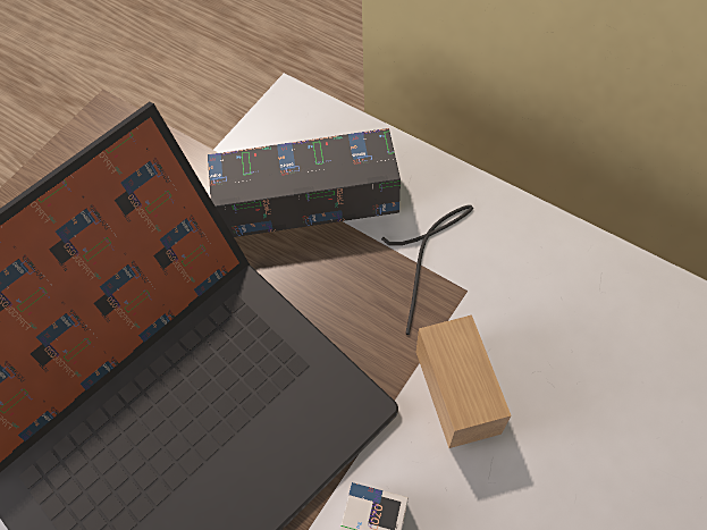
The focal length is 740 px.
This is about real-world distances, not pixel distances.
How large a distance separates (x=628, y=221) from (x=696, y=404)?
1.354ft

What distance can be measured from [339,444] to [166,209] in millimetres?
269

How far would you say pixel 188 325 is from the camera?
0.73m

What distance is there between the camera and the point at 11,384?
0.64 meters

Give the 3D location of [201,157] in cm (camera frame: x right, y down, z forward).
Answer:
(-17.6, -12.5, 84.6)

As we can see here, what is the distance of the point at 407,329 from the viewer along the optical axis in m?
0.73

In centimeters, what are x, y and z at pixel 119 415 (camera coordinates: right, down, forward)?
(-22.1, 14.3, 68.7)

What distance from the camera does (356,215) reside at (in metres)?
0.79

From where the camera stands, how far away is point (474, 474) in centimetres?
66.6

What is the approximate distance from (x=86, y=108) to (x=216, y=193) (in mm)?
263

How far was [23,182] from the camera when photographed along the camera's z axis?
837 millimetres

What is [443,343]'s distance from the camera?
26.25 inches

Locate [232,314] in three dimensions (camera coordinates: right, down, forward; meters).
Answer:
(-0.122, 0.050, 0.735)

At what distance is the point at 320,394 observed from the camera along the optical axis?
0.69 metres

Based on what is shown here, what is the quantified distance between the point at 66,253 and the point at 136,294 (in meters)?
0.08

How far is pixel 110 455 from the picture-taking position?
669mm

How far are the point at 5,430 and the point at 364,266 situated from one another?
0.38 m
